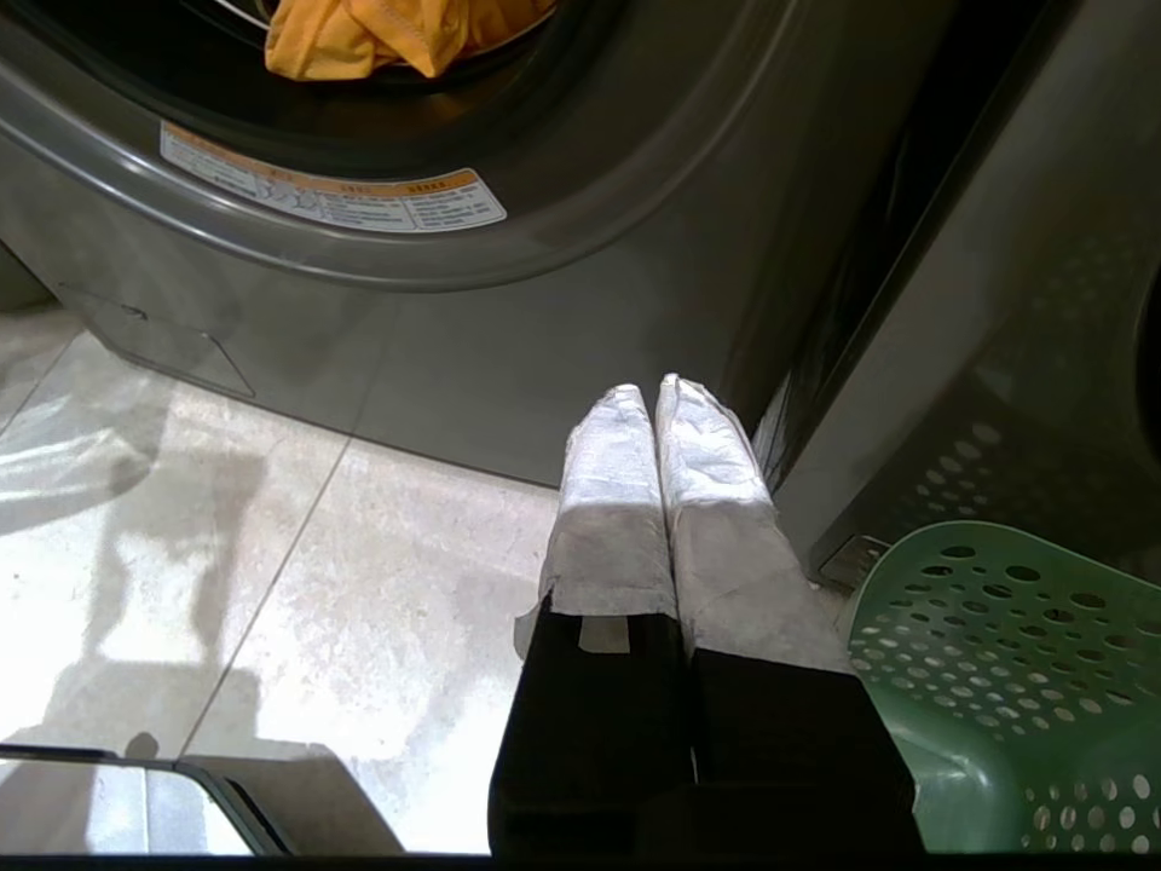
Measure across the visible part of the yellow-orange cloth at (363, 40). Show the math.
Physical size ~ 15.4 cm
Edge pixels: (267, 40), (507, 40)
Apparent size = 507 - 267 = 240 px
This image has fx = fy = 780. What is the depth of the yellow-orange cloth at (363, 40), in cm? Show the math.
Depth = focal length * physical size / apparent size = 780 * 15.4 / 240 = 50.0 cm
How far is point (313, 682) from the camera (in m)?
0.70
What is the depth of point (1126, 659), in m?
0.48
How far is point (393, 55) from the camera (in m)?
0.50
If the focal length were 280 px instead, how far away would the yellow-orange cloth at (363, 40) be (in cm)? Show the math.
Depth = focal length * physical size / apparent size = 280 * 15.4 / 240 = 18.0 cm
